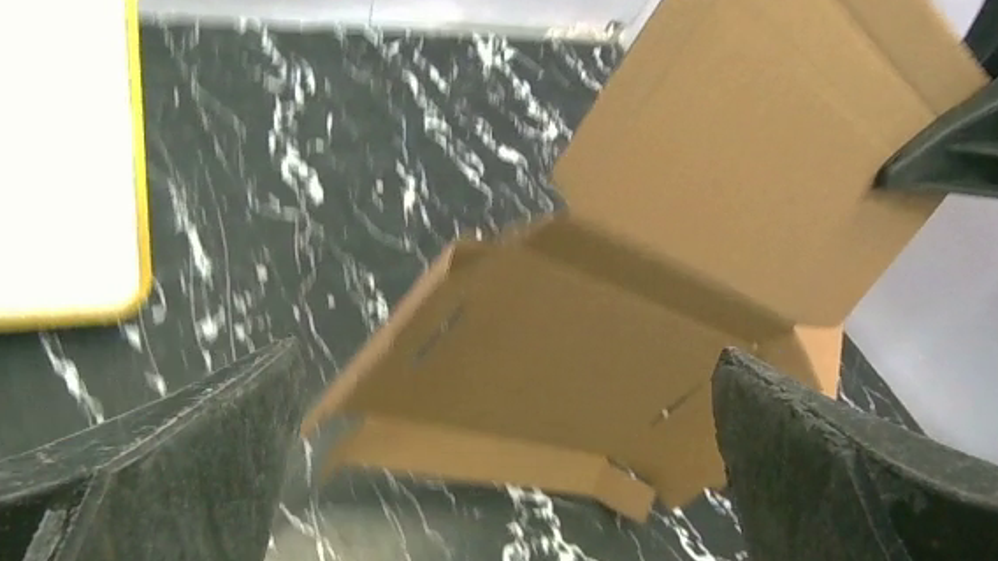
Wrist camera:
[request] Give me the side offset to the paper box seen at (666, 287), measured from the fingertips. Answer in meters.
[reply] Best guess: 0.078 m to the right.
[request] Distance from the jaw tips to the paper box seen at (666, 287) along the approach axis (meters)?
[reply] Around 0.138 m forward.
